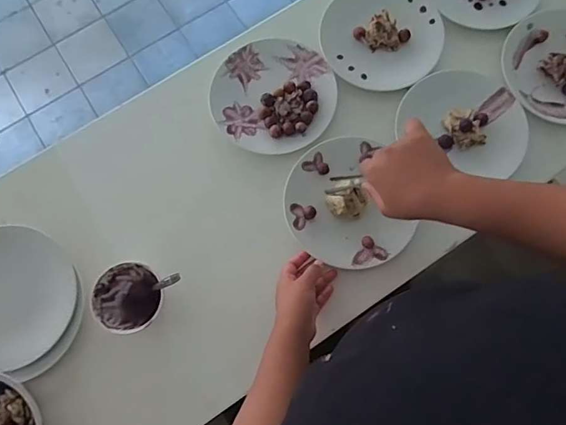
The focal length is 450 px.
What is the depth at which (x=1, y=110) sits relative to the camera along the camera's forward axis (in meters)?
1.83

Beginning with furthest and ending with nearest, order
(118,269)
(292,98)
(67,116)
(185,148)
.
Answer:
(67,116)
(185,148)
(292,98)
(118,269)

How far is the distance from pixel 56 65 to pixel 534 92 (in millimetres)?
1754

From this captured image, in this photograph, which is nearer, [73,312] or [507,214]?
[507,214]

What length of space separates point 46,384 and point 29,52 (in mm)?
1608

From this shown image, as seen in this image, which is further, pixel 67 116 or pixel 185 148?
pixel 67 116

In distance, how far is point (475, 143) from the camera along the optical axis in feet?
2.28

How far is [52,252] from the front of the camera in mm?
705

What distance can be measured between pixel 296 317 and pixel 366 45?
0.48 meters

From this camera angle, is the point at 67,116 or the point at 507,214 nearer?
the point at 507,214

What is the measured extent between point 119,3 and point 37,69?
411 millimetres

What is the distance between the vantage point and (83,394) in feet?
2.27

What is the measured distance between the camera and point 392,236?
26.48 inches

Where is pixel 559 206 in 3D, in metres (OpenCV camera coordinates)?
(0.251, -0.006, 0.387)

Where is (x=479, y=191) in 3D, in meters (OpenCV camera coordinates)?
(0.195, -0.020, 0.428)

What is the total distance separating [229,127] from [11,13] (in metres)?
1.70

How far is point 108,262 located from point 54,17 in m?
1.58

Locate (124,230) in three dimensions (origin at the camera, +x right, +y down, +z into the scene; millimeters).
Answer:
(-255, 29, 762)

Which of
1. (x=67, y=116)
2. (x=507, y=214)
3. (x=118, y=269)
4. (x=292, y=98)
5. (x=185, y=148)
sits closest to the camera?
(x=507, y=214)

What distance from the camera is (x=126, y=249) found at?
0.76 m

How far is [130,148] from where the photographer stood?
77.8cm

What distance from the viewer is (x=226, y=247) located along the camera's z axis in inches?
32.88

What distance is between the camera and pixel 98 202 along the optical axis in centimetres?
74.9
